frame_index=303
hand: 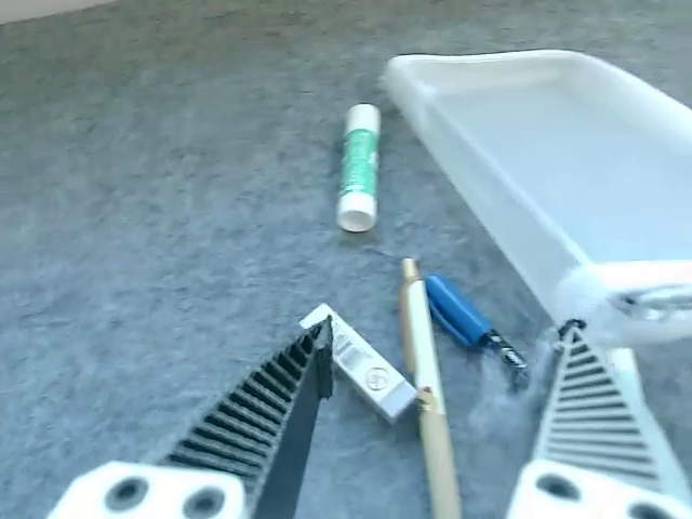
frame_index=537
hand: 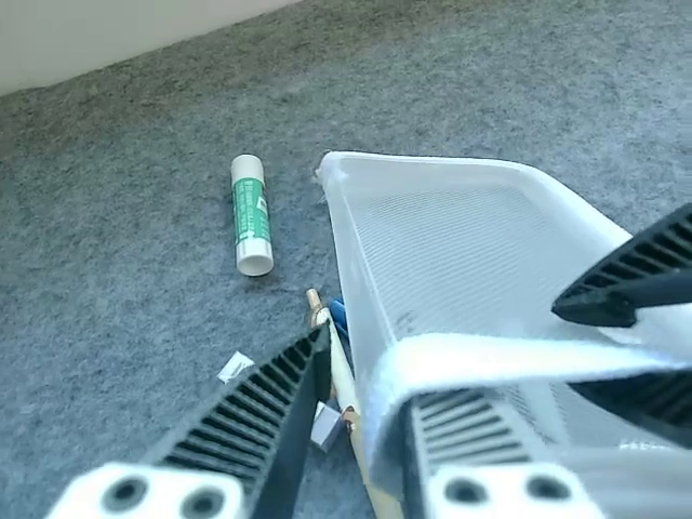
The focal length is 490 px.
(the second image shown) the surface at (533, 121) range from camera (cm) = 31.9
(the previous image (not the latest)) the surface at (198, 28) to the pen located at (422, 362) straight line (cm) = 33.5
